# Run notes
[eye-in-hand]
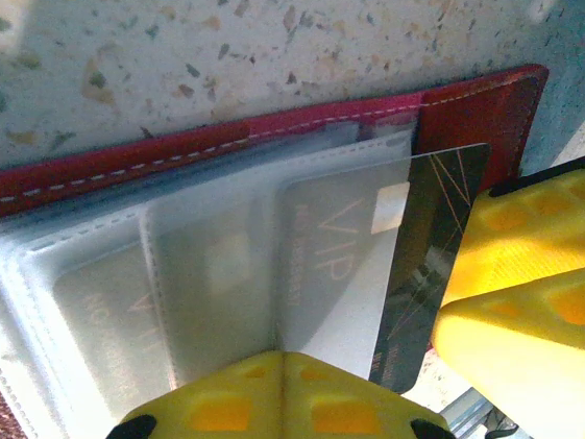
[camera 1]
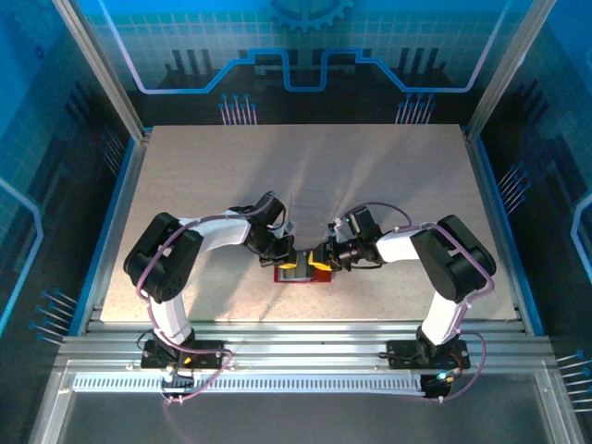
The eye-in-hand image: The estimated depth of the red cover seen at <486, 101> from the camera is 11 cm.
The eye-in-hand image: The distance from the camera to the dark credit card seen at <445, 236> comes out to 11 cm.
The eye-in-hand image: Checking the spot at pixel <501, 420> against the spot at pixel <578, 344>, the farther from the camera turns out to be the spot at pixel <501, 420>.
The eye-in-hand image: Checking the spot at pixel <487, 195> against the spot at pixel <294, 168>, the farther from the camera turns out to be the spot at pixel <487, 195>.
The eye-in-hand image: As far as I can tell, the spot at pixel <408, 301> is 11 cm from the camera.
